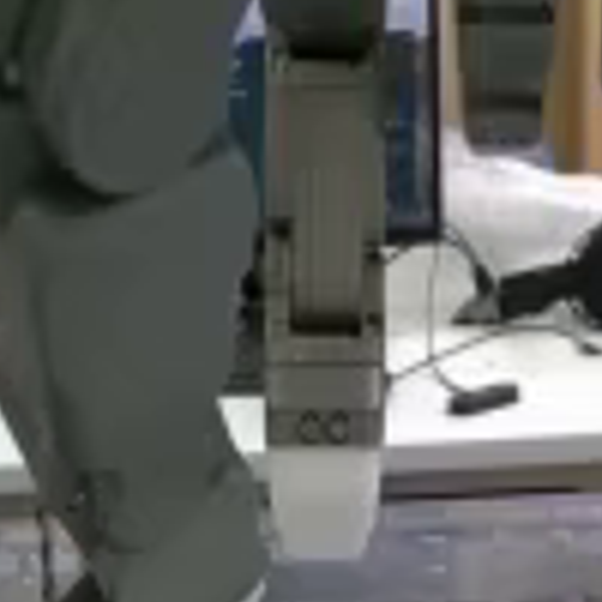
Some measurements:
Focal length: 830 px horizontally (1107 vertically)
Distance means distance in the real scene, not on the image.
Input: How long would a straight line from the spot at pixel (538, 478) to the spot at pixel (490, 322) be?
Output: 329 mm
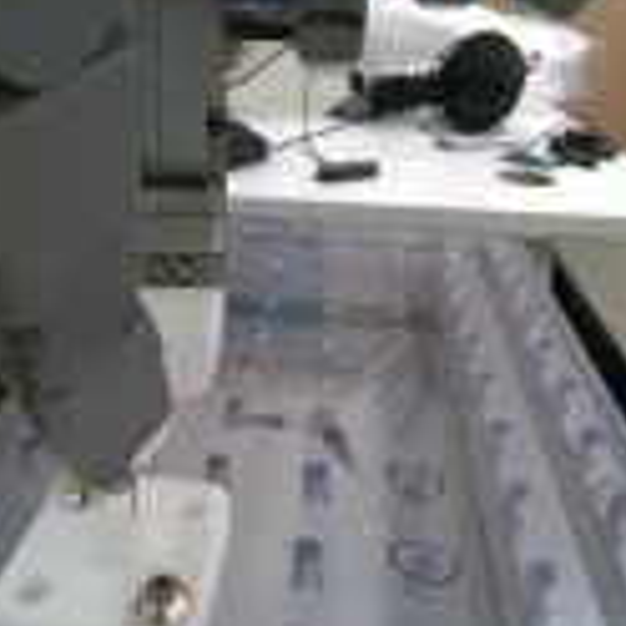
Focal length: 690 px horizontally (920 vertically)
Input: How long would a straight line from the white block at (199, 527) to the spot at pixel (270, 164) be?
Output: 612 mm
